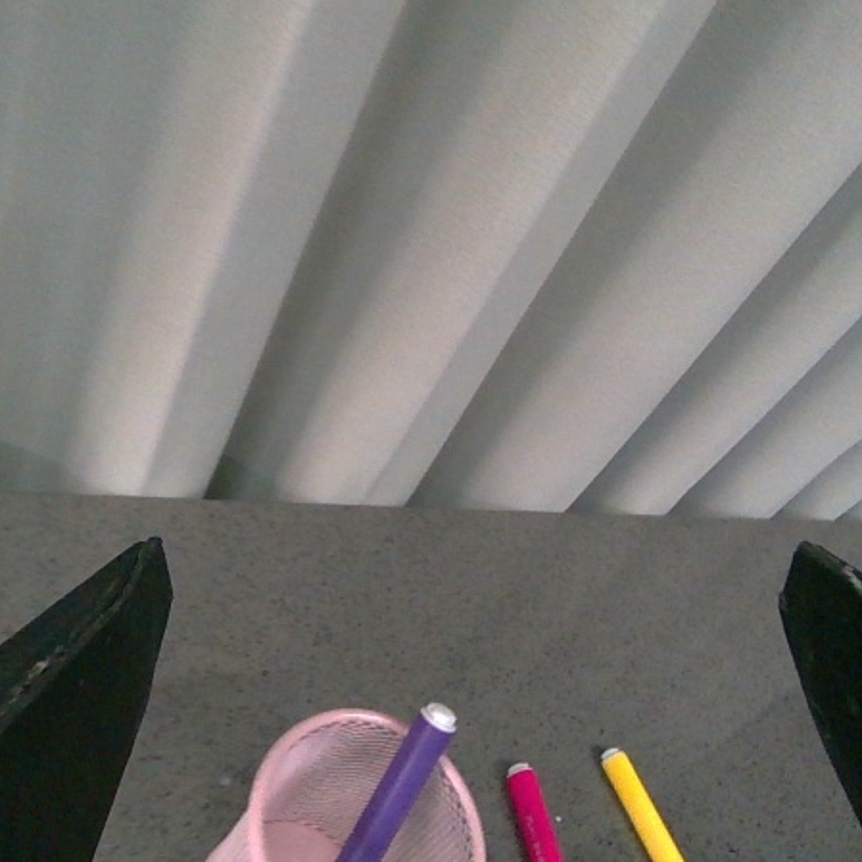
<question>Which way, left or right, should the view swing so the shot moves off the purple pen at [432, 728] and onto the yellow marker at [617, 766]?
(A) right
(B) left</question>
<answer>(A)</answer>
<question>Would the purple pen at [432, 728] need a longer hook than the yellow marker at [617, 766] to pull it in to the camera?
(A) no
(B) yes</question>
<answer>(A)</answer>
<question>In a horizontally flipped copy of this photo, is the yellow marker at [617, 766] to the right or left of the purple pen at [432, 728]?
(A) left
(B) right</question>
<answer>(A)</answer>
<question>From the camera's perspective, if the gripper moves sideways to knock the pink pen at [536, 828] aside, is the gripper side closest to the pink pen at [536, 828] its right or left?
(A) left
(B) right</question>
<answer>(B)</answer>
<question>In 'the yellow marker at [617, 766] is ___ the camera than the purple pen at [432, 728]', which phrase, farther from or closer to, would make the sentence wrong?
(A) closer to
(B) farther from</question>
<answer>(A)</answer>
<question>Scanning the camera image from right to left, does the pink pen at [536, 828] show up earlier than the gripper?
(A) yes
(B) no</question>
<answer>(A)</answer>
